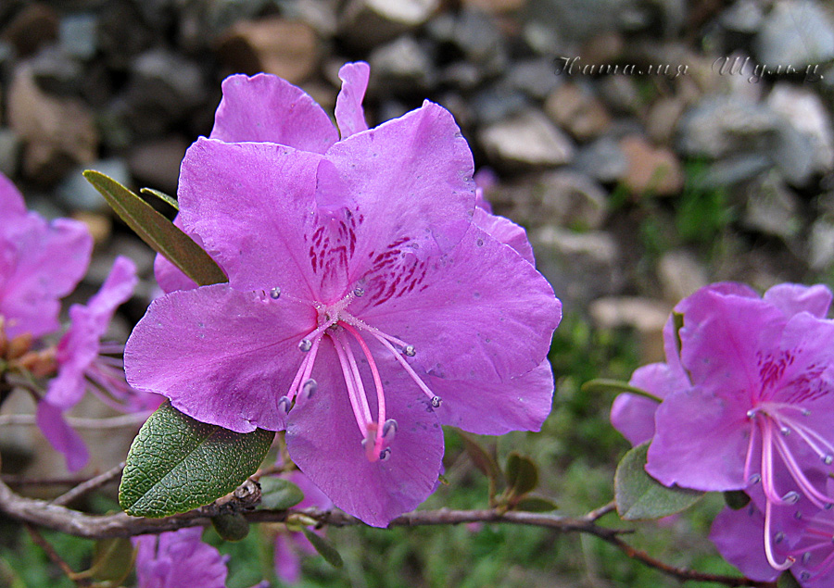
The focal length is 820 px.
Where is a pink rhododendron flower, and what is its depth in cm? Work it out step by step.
Pixel: (347, 294)
Edge pixels: (221, 101), (436, 479)
Size in pixels = √((436 − 221)² + (479 − 101)²) = 435 px
True size ≈ 4.0 cm
Depth = focal length × true size ÷ size in pixels = 820 × 4.0 ÷ 435 = 7.5 cm
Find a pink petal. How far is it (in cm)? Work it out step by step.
Pixel: (221, 355)
Edge pixels: (126, 349), (300, 358)
Size in pixels = √((300 − 126)² + (358 − 349)²) = 174 px
True size ≈ 1.5 cm
Depth = focal length × true size ÷ size in pixels = 820 × 1.5 ÷ 174 = 7.1 cm
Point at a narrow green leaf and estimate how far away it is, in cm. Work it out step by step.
Pixel: (185, 464)
Edge pixels: (119, 488), (274, 434)
Size in pixels = √((274 − 119)² + (488 − 434)²) = 164 px
True size ≈ 1.4 cm
Depth = focal length × true size ÷ size in pixels = 820 × 1.4 ÷ 164 = 7.0 cm
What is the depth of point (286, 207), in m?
0.073
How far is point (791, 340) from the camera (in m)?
0.093
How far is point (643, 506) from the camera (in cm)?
9.0
